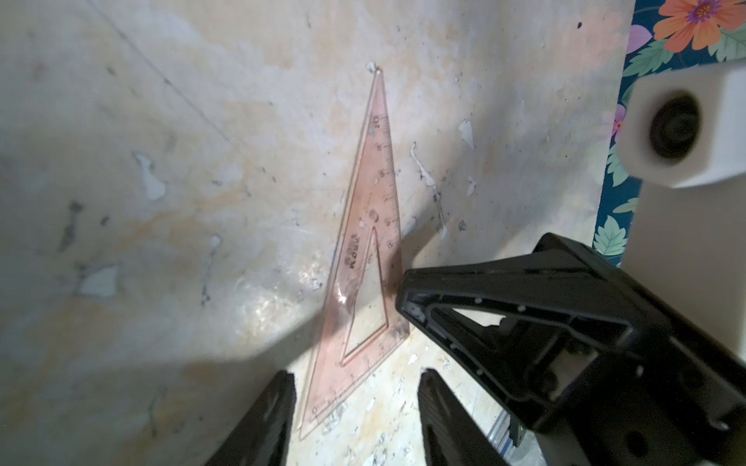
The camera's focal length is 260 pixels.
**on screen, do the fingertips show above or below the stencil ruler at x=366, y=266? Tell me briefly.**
In the photo, the fingertips are below the stencil ruler at x=366, y=266.

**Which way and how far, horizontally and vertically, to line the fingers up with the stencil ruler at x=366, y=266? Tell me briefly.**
0.2 centimetres right and 2.5 centimetres up, roughly.

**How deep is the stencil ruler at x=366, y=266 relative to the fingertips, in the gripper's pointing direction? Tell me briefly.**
3.4 centimetres along the approach axis.

